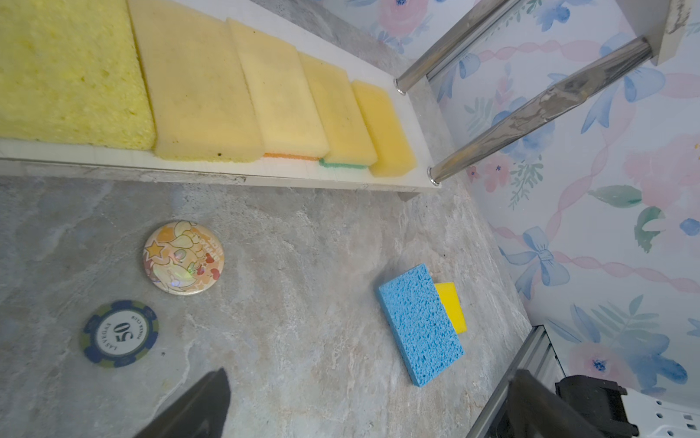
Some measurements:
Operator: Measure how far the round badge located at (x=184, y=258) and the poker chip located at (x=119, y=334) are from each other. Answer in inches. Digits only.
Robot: 2.4
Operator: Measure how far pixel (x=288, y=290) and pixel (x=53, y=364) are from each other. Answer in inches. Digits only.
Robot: 6.3
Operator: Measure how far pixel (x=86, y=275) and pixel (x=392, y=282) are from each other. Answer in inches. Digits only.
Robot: 11.2
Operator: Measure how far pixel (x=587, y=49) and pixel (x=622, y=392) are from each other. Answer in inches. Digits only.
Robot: 25.4
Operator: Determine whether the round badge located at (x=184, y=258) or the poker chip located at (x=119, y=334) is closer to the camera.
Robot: poker chip
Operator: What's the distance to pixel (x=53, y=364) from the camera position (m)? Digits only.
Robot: 0.183
